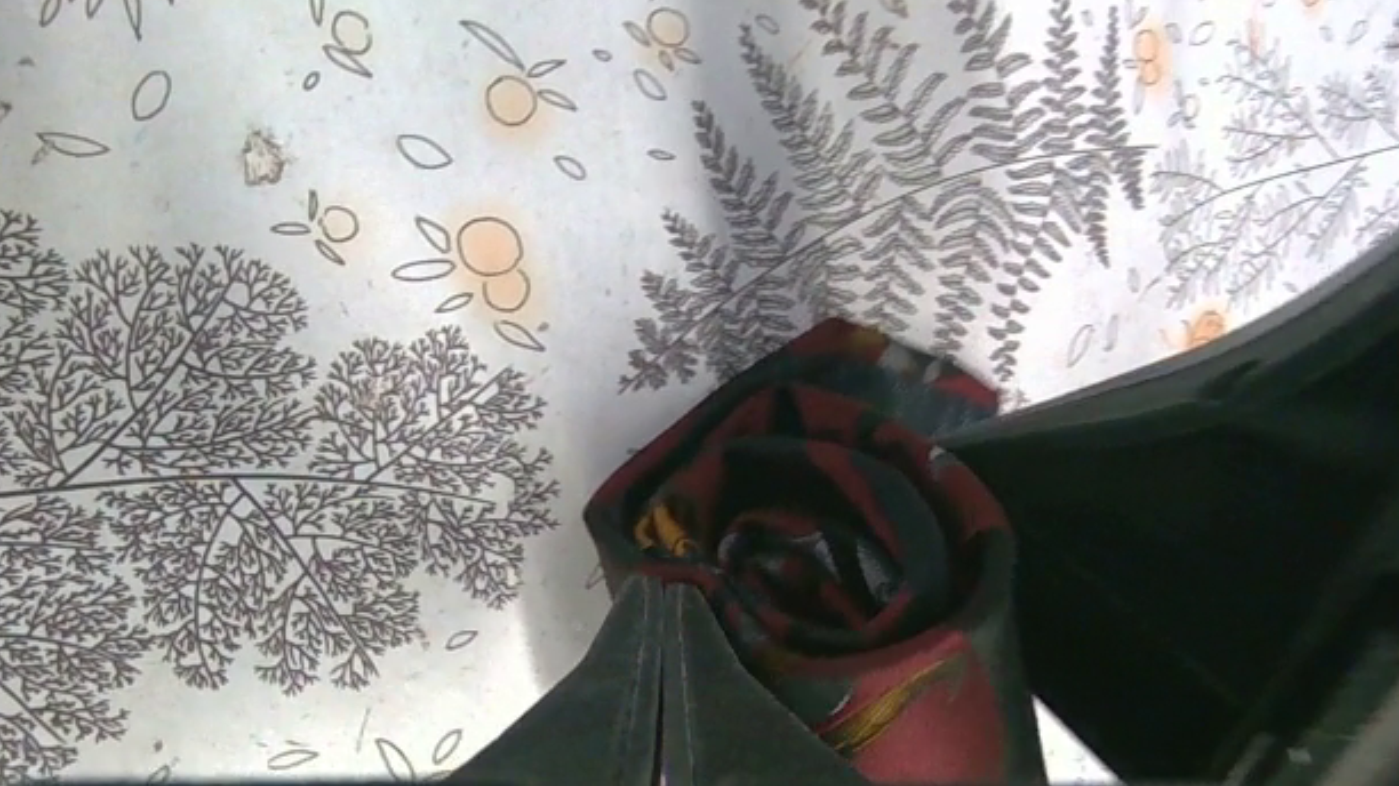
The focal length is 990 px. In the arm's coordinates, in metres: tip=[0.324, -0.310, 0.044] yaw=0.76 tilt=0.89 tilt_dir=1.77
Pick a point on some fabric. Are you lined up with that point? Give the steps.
Fabric: at (796, 506)
Going straight down, the gripper lands at: (598, 569)
Error right in the image ≈ 0.023 m
Error up in the image ≈ 0.013 m
Image right, in the arm's axes = (cos(yaw), sin(yaw)) = (cos(0.76), sin(0.76)) = (0.725, 0.689)
Image up, in the arm's axes = (-sin(yaw), cos(yaw)) = (-0.689, 0.725)
Move = error right × image right + error up × image up = 0.023 × (0.725, 0.689) + 0.013 × (-0.689, 0.725) = (0.008, 0.025) m
Target = tip + move = (0.324, -0.310) + (0.008, 0.025) = (0.332, -0.285) m
Length of the move = √(0.008² + 0.025²) = 0.026 m
Lined up (within 0.02 m)? 0.026 ≥ 0.02, so no
